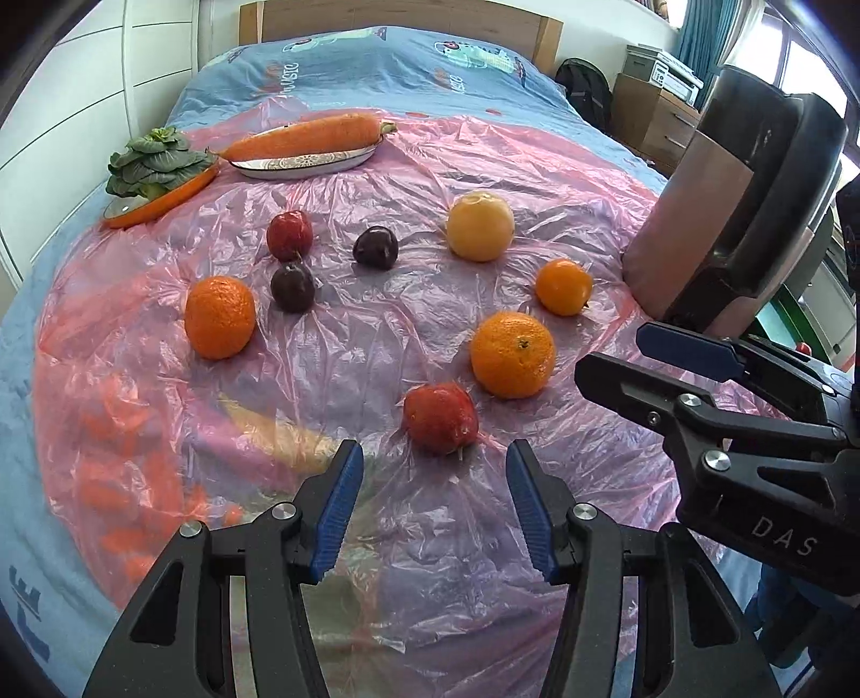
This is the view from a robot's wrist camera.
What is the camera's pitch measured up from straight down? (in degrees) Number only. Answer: 37
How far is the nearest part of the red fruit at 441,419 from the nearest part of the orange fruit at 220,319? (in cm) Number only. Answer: 8.7
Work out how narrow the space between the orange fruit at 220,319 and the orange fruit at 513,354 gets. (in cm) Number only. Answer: 11.1
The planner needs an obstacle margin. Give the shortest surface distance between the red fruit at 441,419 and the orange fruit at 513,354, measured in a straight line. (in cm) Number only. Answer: 1.8
